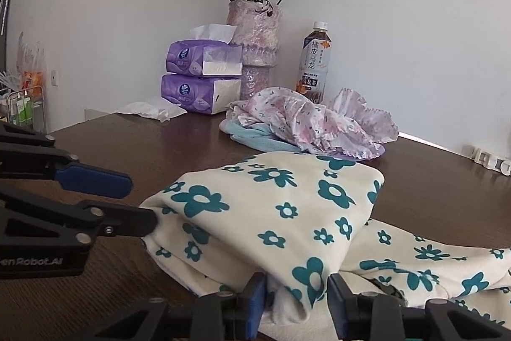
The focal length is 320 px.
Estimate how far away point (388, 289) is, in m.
0.18
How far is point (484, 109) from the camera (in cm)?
56.5
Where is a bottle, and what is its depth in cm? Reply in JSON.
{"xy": [313, 66], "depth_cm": 61.9}
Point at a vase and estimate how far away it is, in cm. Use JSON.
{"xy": [257, 21], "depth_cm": 58.2}
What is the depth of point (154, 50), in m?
0.86
